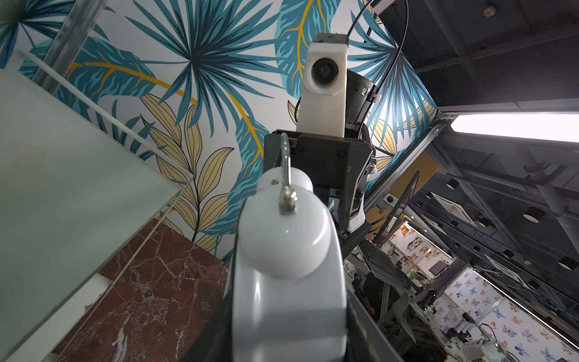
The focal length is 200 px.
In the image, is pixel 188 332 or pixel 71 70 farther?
pixel 71 70

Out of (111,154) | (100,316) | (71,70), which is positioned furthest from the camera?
(71,70)

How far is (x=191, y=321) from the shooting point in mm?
509

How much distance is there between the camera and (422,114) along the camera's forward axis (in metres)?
0.76

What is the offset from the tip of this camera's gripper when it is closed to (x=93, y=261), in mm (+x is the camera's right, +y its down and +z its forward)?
(-131, 1, 40)

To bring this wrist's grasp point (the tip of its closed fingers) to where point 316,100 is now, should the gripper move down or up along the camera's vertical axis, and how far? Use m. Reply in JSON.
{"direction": "up", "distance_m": 0.118}

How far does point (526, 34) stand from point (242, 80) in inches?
127.81

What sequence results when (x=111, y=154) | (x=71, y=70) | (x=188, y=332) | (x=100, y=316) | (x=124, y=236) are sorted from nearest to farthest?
(x=124, y=236), (x=111, y=154), (x=100, y=316), (x=188, y=332), (x=71, y=70)

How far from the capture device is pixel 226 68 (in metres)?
0.62

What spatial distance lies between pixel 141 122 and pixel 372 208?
2.882 feet

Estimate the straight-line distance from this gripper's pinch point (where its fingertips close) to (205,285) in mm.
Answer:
636

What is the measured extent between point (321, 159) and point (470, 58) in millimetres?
2681

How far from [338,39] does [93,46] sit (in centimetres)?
76.2

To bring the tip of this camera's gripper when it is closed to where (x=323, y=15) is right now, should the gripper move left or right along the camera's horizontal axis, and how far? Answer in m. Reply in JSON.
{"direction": "right", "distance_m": 0.103}

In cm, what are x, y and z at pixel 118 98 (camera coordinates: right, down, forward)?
(-51.6, -23.1, 61.3)

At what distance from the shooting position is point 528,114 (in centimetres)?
50.2

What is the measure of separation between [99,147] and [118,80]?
0.54m

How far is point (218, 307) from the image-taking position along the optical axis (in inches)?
3.08

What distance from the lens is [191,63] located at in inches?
24.04

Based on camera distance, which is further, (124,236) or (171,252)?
(171,252)

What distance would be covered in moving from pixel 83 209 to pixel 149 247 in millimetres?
515

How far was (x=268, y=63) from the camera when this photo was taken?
0.63 metres

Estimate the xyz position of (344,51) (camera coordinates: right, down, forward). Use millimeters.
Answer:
(42, -91, 153)

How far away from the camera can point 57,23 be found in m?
0.52

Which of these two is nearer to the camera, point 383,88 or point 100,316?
point 100,316

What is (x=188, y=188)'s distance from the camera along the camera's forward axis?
28.21 inches

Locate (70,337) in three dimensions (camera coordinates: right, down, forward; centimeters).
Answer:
(-37.1, 25.0, 34.3)
